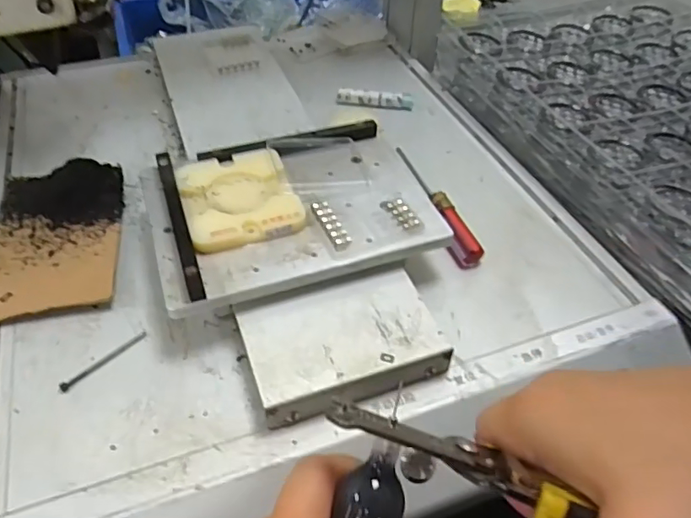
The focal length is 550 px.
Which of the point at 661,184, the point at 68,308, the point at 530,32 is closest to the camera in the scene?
the point at 68,308

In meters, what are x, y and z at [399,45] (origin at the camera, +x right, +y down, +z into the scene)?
(0.069, -0.273, 0.697)

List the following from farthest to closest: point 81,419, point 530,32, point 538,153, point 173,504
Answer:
point 530,32 > point 538,153 > point 81,419 > point 173,504

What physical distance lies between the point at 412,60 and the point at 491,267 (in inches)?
13.99

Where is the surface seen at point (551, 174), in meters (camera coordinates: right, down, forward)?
(0.185, -0.076, 0.493)

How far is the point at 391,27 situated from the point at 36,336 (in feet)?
1.815

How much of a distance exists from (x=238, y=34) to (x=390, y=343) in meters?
0.456

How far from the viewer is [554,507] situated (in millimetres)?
163

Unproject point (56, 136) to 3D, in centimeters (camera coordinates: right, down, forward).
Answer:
(-28.4, -12.1, 53.6)

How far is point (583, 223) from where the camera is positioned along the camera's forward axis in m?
0.455

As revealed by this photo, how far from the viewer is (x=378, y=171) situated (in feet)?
1.431

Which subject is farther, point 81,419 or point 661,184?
point 661,184

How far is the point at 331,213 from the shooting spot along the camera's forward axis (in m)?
0.388

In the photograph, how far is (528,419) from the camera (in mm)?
195

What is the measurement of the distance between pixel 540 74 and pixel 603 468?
482 millimetres

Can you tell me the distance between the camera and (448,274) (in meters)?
0.411

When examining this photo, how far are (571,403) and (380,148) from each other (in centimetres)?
31.4

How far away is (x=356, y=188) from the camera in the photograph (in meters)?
0.418

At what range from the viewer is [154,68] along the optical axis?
2.065 feet

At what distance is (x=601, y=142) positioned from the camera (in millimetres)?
479

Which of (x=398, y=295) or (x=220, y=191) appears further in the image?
(x=220, y=191)

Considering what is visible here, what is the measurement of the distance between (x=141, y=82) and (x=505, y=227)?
1.423 feet

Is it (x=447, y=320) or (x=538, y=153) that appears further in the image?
(x=538, y=153)
